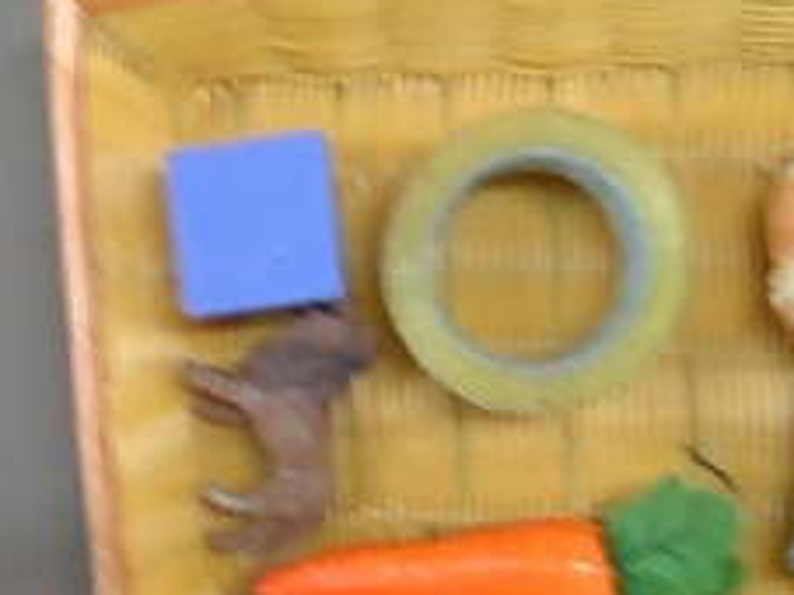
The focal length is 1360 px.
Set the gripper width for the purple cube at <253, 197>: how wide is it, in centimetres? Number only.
6.0
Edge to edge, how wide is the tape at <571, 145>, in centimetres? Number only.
11.0
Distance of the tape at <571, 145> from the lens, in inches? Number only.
19.3
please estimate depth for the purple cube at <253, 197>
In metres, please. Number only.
0.493
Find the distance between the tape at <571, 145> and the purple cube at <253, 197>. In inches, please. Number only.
4.6
